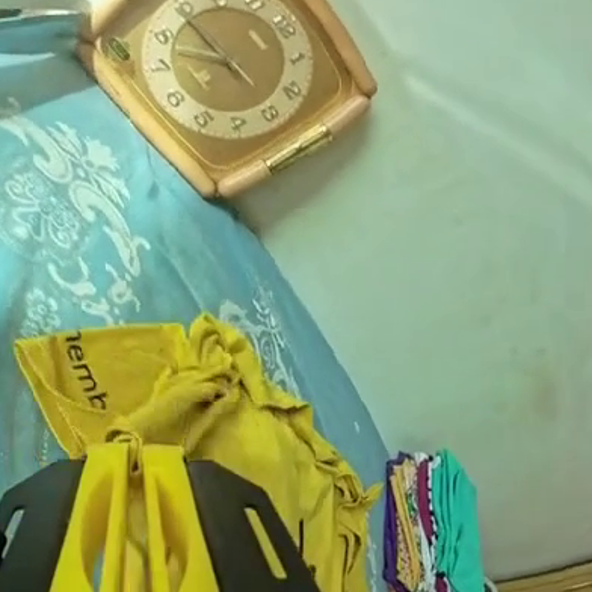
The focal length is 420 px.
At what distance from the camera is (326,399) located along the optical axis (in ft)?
3.168

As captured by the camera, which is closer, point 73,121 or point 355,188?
point 73,121

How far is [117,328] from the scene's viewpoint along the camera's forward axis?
423mm

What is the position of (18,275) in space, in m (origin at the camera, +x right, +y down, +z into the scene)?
(-0.243, -0.035, 0.342)

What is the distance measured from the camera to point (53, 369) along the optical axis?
32.4 centimetres

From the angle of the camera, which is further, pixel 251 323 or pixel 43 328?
pixel 251 323

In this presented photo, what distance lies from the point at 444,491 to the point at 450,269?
1.841ft

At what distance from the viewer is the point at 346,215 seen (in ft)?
3.320

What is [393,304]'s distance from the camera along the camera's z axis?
44.07 inches

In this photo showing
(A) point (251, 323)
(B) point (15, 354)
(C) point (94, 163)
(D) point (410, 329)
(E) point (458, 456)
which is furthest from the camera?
(E) point (458, 456)

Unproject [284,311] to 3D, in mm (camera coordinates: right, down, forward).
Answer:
(-24, 34, 948)

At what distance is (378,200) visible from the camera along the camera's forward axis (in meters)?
0.993

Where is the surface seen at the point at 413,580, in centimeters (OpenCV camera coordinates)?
(34.0, 64.5, 90.4)

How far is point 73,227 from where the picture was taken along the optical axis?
454mm

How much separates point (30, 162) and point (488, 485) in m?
1.646

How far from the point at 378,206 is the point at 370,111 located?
0.207 metres

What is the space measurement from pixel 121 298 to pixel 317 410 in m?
0.532

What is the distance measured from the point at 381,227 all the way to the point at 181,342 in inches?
25.52

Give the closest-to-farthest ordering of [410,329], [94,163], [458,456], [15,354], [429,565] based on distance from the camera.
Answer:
1. [15,354]
2. [94,163]
3. [429,565]
4. [410,329]
5. [458,456]

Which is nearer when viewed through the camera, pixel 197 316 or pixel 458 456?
pixel 197 316

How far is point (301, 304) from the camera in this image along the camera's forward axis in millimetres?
1088

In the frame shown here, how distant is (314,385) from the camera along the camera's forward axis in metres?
0.927

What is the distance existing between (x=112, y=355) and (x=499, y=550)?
1997mm
